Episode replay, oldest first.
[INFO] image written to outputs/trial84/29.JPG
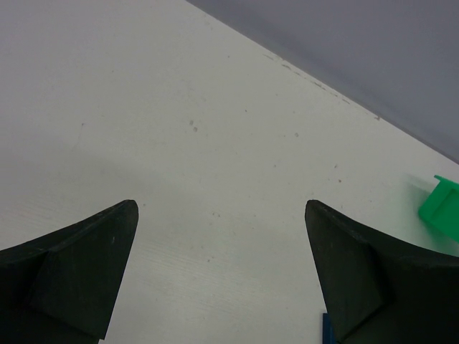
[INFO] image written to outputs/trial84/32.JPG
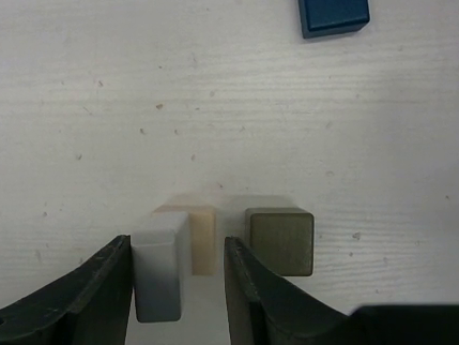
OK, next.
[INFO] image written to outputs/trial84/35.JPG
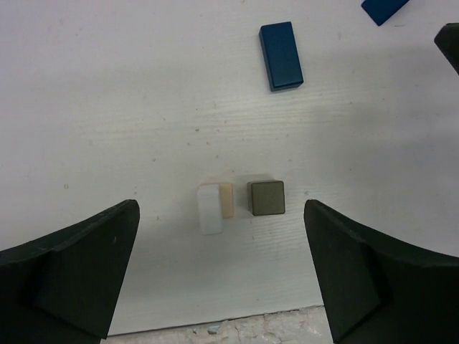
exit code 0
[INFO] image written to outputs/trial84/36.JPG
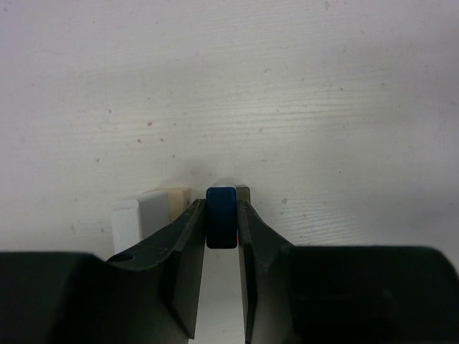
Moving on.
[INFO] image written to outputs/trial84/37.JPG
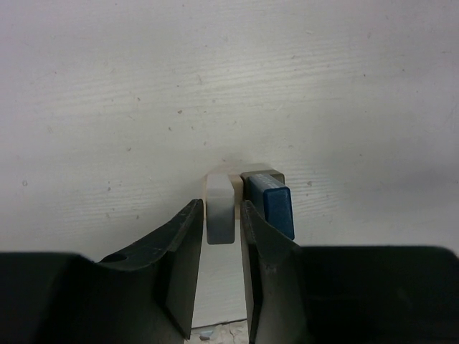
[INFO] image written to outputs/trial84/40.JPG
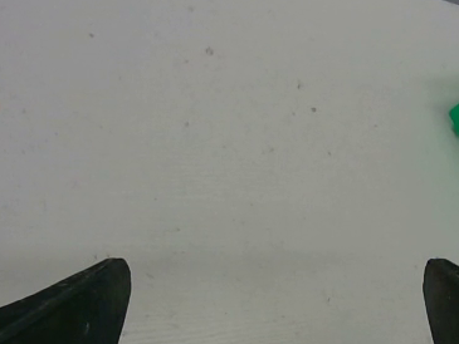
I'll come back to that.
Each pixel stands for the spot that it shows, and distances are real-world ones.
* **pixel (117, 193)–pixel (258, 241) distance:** 111 millimeters
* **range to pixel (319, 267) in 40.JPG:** 396 millimeters
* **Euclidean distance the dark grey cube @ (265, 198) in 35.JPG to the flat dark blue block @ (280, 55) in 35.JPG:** 136 millimeters
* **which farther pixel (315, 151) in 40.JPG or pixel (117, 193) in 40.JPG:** pixel (315, 151) in 40.JPG
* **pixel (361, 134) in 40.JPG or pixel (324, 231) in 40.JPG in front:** pixel (324, 231) in 40.JPG
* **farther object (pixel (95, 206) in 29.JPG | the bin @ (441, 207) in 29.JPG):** the bin @ (441, 207) in 29.JPG
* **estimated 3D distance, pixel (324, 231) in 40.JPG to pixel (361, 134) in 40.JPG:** 123 millimeters
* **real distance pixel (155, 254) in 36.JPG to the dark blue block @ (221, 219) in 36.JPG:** 66 millimeters
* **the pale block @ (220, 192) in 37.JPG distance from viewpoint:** 152 millimeters
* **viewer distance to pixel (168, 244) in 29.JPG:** 324 millimeters
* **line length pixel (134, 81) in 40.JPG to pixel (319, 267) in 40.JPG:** 214 millimeters
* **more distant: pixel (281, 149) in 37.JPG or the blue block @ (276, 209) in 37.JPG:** pixel (281, 149) in 37.JPG
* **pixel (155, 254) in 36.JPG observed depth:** 76 millimeters
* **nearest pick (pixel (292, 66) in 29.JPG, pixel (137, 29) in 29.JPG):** pixel (137, 29) in 29.JPG
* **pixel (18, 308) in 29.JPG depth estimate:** 67 millimeters
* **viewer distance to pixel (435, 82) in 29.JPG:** 549 millimeters
